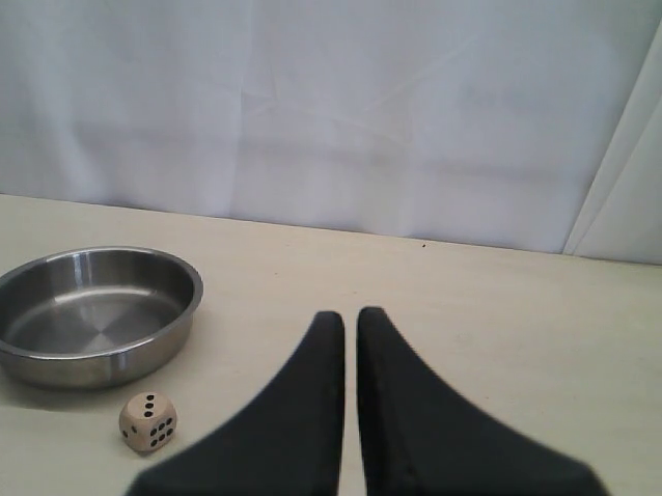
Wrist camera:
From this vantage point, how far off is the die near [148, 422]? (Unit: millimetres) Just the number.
351
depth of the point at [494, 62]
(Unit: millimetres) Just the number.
603
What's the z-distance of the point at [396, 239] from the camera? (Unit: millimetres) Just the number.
716
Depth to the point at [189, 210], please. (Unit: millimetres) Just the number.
718
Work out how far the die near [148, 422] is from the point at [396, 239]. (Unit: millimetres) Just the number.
443
